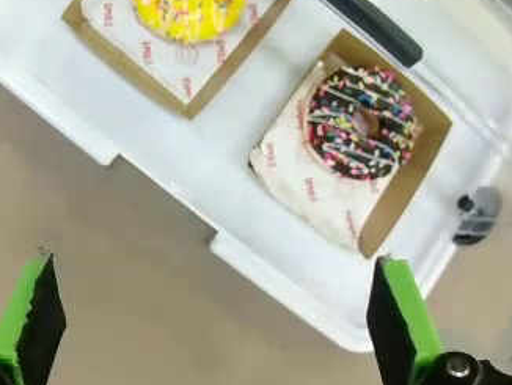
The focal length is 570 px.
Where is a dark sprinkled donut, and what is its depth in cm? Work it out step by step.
Position in the image: (362, 117)
Opposite edges: (359, 68), (359, 179)
Size in the image = 179 - 68 = 111 px
True size ≈ 8.9 cm
Depth = focal length × true size / size in the image = 570 × 8.9 / 111 = 45.7 cm
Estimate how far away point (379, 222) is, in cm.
45.5
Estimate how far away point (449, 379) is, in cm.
8.4
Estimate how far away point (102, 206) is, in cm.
44.3
